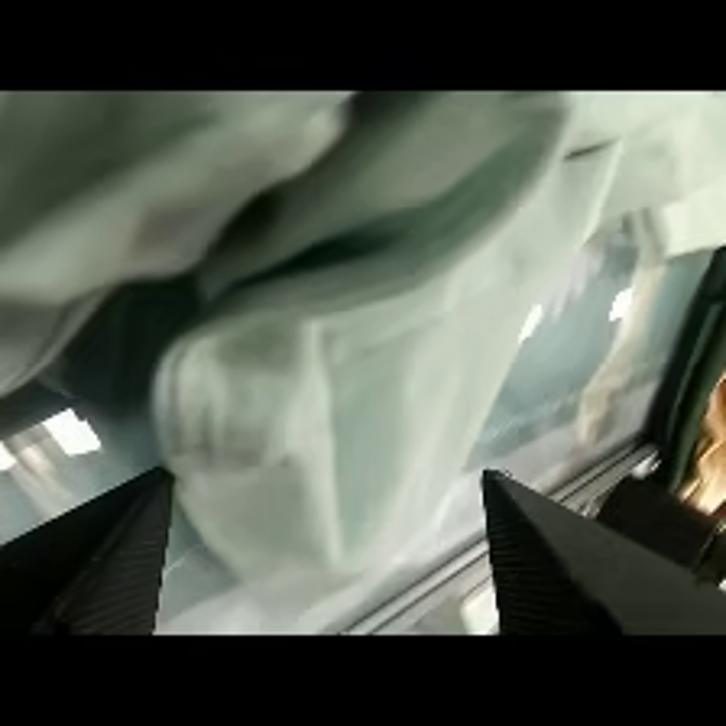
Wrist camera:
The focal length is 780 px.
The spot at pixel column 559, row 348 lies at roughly 41cm from the camera.
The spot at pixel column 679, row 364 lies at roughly 61cm from the camera.
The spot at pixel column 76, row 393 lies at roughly 16cm from the camera.
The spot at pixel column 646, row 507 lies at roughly 55cm from the camera.
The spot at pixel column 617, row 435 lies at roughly 58cm from the camera.
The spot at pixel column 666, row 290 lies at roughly 53cm from the camera.
